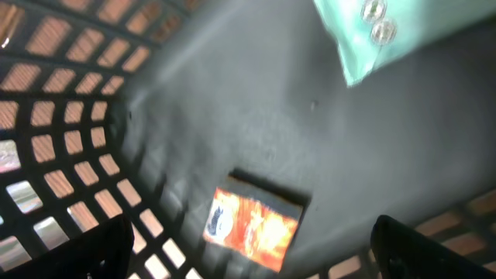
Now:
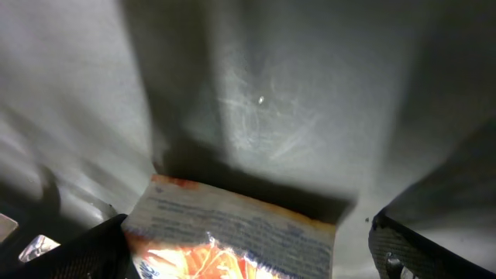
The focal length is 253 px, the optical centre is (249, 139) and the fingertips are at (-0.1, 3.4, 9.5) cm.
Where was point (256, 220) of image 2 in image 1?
[270, 197]
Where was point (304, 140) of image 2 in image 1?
[291, 164]
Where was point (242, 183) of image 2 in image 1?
[264, 185]
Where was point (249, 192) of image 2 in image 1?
[267, 189]
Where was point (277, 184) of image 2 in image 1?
[278, 187]
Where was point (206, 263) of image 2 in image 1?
[246, 210]
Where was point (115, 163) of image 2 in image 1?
[205, 175]
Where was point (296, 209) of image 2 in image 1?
[286, 198]
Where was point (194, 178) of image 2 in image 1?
[244, 179]
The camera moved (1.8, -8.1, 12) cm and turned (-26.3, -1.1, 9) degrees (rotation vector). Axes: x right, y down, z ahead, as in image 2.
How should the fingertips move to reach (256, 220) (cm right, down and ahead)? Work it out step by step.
Same point in image 1: (270, 197)
Lens distortion: small
With the camera's turn undone = (270, 197) rotated by (26.3, 1.1, -9) degrees = (275, 75)
Disparity in y = 75 - 220 = -145 px
Pixels from centre = 75 - 139 = -64 px
Depth = (focal length × move down - pixels from centre × move ahead) / disparity = (253 × (-8.1) - (-64) × 12) / (-145) = (-2049.3 - (-768)) / (-145) = -1281.3 / (-145) = 8.8 cm
Right of the camera = (x - centre x) × depth / focal length = (256 - 249) × 8.8 / 253 = 0.2 cm
Down from the camera = (y - centre y) × depth / focal length = (220 - 139) × 8.8 / 253 = 2.8 cm
Offset = (right, down, depth) - fingertips = (0.2, 2.8, 8.8) - (-0.1, 3.4, 9.5) = (0.3, -0.6, -0.7) cm
Between the fingers? yes
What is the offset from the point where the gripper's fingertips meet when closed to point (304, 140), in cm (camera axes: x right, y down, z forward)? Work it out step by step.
Same point in image 1: (291, 164)
Lens distortion: small
With the camera's turn undone = (291, 164) rotated by (26.3, 1.1, -9) degrees = (293, 36)
Disparity in y = 36 - 140 = -104 px
Pixels from centre = 36 - 139 = -103 px
Depth = (focal length × move down - pixels from centre × move ahead) / disparity = (253 × (-8.1) - (-103) × 12) / (-104) = (-2049.3 - (-1236)) / (-104) = -813.3 / (-104) = 7.8 cm
Right of the camera = (x - centre x) × depth / focal length = (304 - 249) × 7.8 / 253 = 1.7 cm
Down from the camera = (y - centre y) × depth / focal length = (140 - 139) × 7.8 / 253 = 0.0 cm
Offset = (right, down, depth) - fingertips = (1.7, 0.0, 7.8) - (-0.1, 3.4, 9.5) = (1.8, -3.4, -1.7) cm
Between the fingers? no
